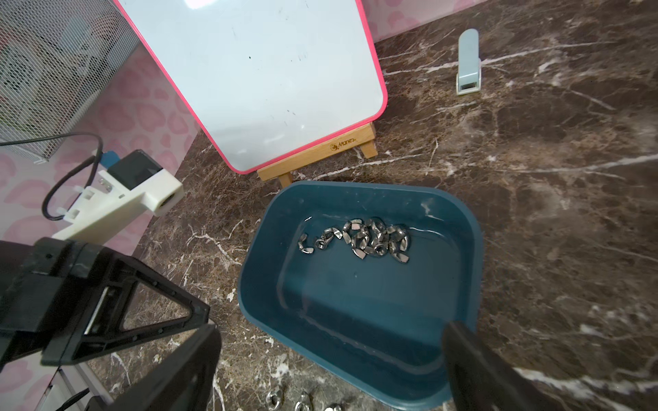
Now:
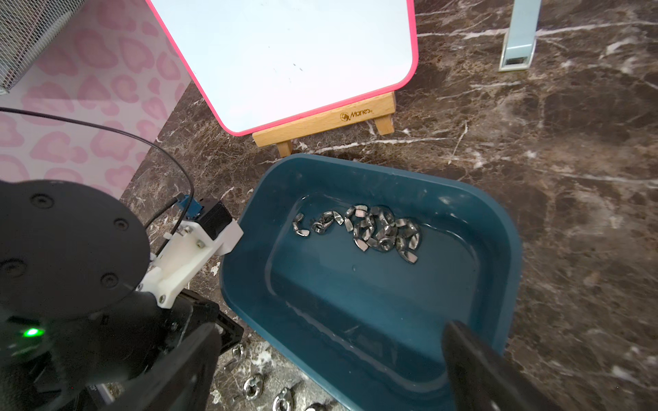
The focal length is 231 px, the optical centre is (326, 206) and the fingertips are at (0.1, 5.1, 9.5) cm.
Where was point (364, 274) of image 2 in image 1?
[365, 279]
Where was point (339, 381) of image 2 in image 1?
[356, 372]
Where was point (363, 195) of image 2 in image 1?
[356, 210]
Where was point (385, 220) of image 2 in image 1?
[377, 228]
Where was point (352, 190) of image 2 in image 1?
[347, 207]
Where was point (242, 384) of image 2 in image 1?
[264, 398]
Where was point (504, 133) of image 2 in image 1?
[468, 144]
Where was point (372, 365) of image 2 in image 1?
[379, 357]
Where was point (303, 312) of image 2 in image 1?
[315, 321]
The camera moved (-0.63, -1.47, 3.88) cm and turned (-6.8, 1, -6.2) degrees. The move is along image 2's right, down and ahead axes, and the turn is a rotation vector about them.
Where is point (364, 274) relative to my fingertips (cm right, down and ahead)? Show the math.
In image 1: (365, 279)
Lens distortion: small
Corrected for the turn = (365, 279) rotated by (6.8, -1, 6.2) degrees = (353, 253)
Disparity in y = 253 - 274 = -21 px
Pixels from centre = 253 - 206 = 47 px
Depth = (focal length * move down - pixels from centre * move ahead) / disparity = (231 * (-1.47) - 47 * 3.88) / (-21) = (-339.57 - 182.36) / (-21) = -521.93 / (-21) = 24.9 cm
Right of the camera ≈ 4.1 cm
Down from the camera ≈ 6.9 cm
Offset = (right, down, depth) - fingertips = (4.1, 6.9, 24.9) - (0.1, 5.1, 9.5) = (4.0, 1.8, 15.4) cm
Between the fingers? no
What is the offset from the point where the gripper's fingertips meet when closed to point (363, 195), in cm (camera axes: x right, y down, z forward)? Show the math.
In image 1: (356, 210)
Lens distortion: small
Corrected for the turn = (356, 210) rotated by (6.8, -1, 6.2) degrees = (353, 186)
Disparity in x = 353 - 363 = -10 px
Pixels from centre = 353 - 326 = 27 px
Depth = (focal length * move right - pixels from centre * move ahead) / disparity = (231 * (-0.63) - 27 * 3.88) / (-10) = (-145.53 - 104.76) / (-10) = -250.29 / (-10) = 25.0 cm
Right of the camera = (x - centre x) * depth / focal length = (363 - 326) * 25.0 / 231 = 4.0 cm
Down from the camera = (y - centre y) * depth / focal length = (195 - 206) * 25.0 / 231 = -1.2 cm
Offset = (right, down, depth) - fingertips = (4.0, -1.2, 25.0) - (0.1, 5.1, 9.5) = (3.9, -6.3, 15.5) cm
Between the fingers? no
